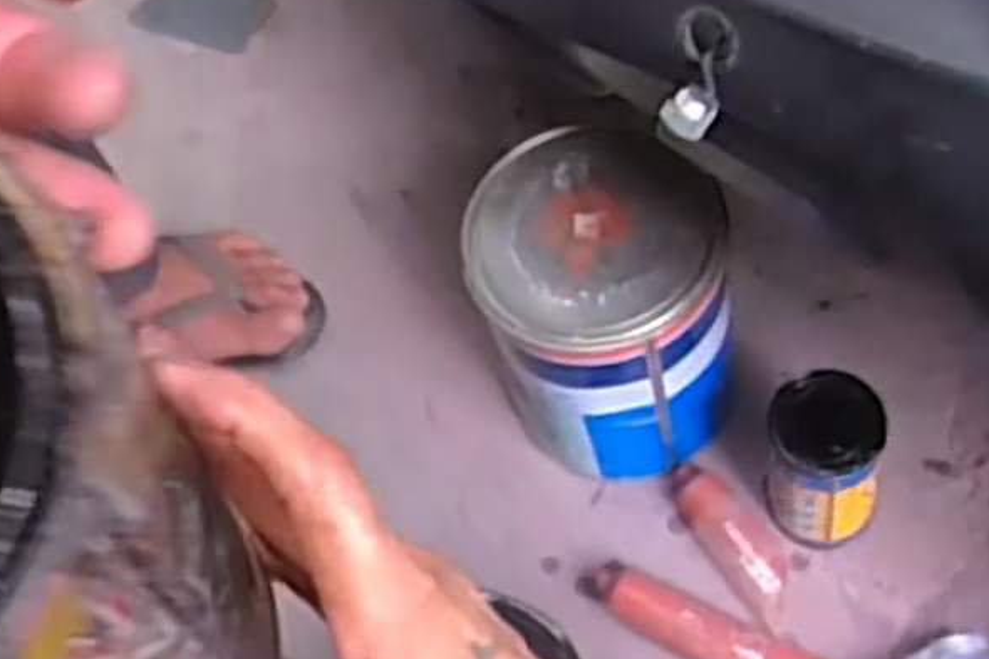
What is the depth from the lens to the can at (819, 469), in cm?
87.5
